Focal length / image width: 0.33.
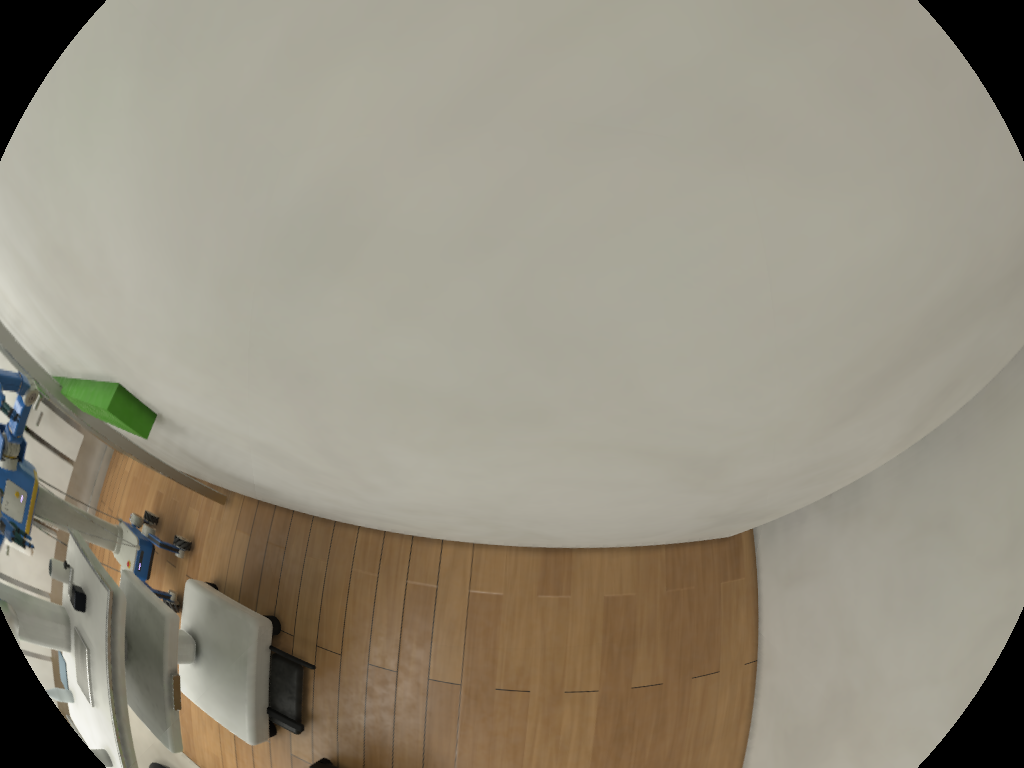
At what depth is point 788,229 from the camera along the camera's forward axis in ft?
0.38

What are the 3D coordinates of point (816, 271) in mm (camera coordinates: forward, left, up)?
(130, -175, 65)

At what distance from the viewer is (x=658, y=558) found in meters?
1.14

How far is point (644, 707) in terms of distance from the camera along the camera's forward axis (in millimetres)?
793

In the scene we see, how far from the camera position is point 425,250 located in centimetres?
15.4

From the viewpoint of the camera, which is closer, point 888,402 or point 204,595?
point 888,402

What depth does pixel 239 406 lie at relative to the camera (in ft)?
1.11

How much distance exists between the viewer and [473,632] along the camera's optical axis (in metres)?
1.03

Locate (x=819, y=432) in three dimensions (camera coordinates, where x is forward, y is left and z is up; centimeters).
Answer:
(29.5, -38.6, -6.1)

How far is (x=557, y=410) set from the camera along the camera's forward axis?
27.9 centimetres

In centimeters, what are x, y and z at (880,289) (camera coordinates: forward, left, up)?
(12.1, -24.9, 6.4)

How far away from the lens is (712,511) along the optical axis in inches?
25.14

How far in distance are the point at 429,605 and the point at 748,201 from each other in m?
1.44

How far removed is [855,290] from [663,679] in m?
1.45

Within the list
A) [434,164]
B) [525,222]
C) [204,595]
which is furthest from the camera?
[204,595]

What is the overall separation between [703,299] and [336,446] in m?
0.44

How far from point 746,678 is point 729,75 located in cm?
176.8

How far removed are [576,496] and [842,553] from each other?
39.64 inches

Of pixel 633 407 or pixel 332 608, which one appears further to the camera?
pixel 332 608

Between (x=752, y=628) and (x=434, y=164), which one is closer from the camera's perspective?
(x=434, y=164)

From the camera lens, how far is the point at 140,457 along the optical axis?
0.78 meters

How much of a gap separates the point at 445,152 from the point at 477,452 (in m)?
0.31

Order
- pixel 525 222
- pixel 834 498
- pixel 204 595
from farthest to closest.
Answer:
pixel 204 595 > pixel 834 498 > pixel 525 222
